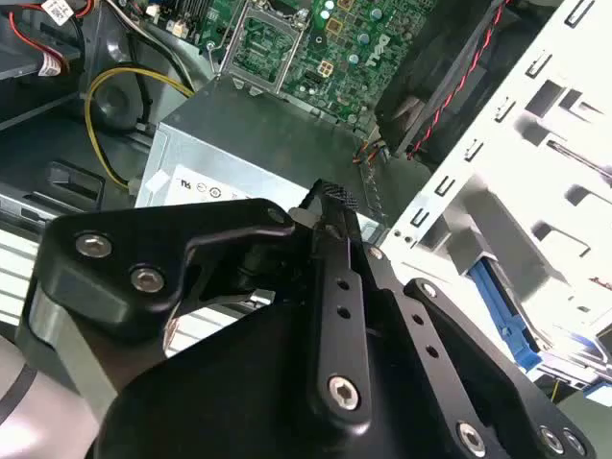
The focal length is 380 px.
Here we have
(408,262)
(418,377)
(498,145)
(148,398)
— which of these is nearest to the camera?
(148,398)

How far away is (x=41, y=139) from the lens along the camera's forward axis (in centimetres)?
28.6

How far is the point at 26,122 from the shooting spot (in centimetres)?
29.4

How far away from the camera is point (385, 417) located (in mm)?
71

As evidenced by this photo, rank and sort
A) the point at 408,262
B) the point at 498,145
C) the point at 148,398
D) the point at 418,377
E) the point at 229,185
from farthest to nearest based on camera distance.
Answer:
the point at 408,262 > the point at 498,145 > the point at 229,185 > the point at 418,377 > the point at 148,398

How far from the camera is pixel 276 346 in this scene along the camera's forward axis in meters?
0.078

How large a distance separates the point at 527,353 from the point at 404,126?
0.647ft

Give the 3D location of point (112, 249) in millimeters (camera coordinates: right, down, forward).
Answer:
(-38, 4, 74)

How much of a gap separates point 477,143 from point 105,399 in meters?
0.181

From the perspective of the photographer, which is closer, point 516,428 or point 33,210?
point 516,428

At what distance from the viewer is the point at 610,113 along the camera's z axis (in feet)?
1.089

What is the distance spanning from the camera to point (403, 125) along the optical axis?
226 mm

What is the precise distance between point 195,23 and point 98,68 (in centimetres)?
9.8

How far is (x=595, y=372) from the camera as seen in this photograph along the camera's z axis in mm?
295

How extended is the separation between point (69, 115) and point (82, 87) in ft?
0.095

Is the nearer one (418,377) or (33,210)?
(418,377)

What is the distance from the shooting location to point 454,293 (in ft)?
1.511

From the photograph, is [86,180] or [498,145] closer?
[86,180]

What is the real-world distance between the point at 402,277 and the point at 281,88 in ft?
0.829

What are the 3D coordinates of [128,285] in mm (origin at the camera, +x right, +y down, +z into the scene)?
(-32, 10, 68)

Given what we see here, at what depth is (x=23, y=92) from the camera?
0.263 metres

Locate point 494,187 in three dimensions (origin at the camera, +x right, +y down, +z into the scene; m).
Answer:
(0.186, -0.041, 0.374)

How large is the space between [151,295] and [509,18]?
0.186 meters
